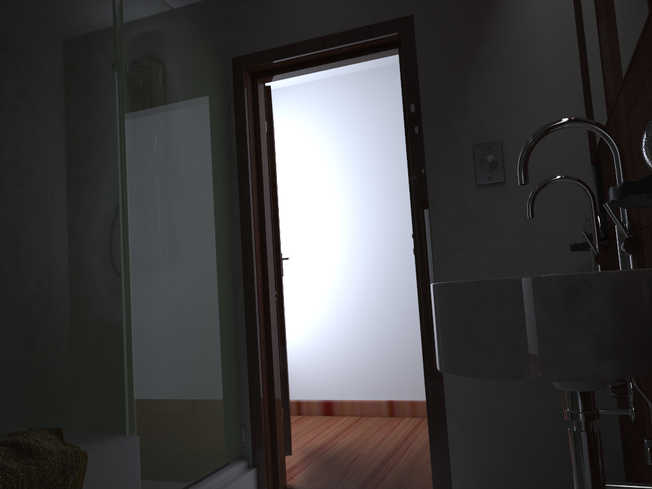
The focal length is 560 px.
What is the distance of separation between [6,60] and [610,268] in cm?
228

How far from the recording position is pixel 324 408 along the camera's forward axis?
13.2ft

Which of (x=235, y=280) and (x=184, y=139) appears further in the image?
(x=235, y=280)

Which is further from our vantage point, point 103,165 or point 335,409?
point 335,409

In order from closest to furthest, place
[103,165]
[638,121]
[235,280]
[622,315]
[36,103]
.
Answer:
[622,315] → [638,121] → [103,165] → [36,103] → [235,280]

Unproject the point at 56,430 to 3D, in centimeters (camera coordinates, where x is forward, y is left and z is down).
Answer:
(174, 83, 57)

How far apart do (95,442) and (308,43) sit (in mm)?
1811

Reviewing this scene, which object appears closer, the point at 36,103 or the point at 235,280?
the point at 36,103

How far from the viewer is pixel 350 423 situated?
374cm

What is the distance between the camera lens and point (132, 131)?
6.57 feet

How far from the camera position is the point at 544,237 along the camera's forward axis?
212 centimetres

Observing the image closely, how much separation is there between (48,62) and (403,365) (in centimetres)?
281

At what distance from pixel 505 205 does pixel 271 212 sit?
3.58 ft

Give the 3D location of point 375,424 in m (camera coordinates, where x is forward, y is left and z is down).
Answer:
(3.68, -0.32, 1.17)

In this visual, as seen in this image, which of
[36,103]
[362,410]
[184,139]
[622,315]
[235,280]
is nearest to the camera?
[622,315]

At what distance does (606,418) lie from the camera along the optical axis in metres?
2.00

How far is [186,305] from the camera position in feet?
7.24

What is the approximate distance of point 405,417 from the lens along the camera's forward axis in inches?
151

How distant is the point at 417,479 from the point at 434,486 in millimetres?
291

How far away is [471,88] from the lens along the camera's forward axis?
225 cm

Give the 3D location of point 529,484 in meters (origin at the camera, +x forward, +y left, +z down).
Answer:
(2.08, -0.75, 0.88)

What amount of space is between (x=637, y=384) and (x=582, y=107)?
1386 millimetres

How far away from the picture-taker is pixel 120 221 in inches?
74.8
